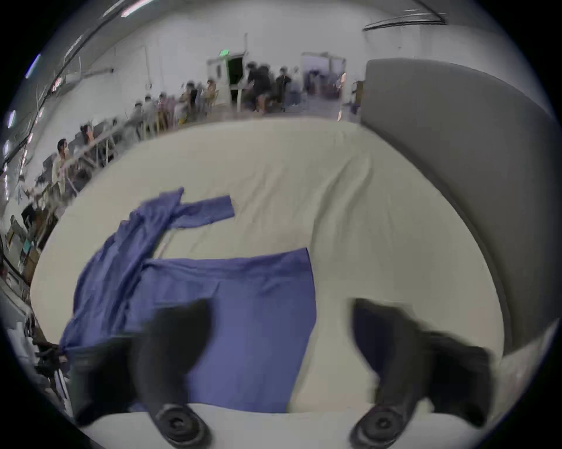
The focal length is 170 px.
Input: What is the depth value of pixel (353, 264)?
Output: Around 258 millimeters
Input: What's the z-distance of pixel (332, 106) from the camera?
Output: Around 4663 millimeters
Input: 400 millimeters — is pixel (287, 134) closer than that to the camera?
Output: No
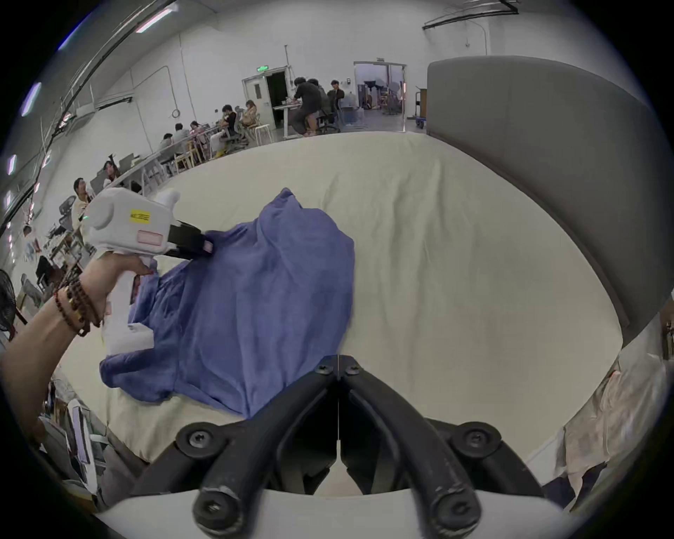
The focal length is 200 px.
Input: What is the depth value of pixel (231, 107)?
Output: Around 2958 millimeters
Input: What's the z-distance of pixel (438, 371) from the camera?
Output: Around 178 millimeters
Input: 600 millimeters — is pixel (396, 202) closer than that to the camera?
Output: Yes
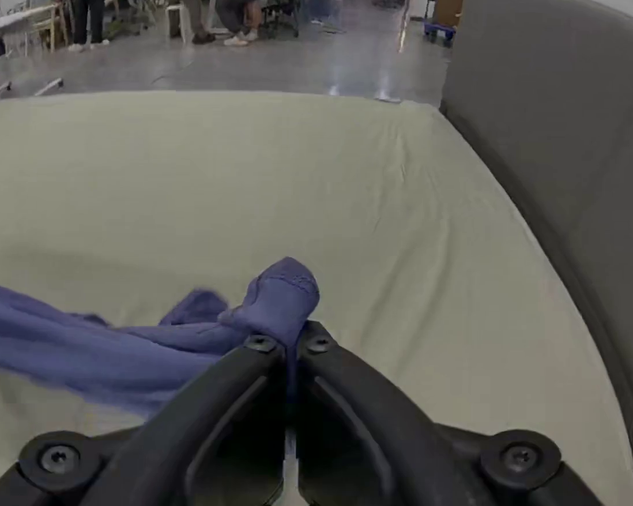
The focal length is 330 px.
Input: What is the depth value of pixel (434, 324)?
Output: Around 495 millimeters
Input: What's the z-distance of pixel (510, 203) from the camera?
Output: Around 722 millimeters
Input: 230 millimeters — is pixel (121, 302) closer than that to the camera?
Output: No
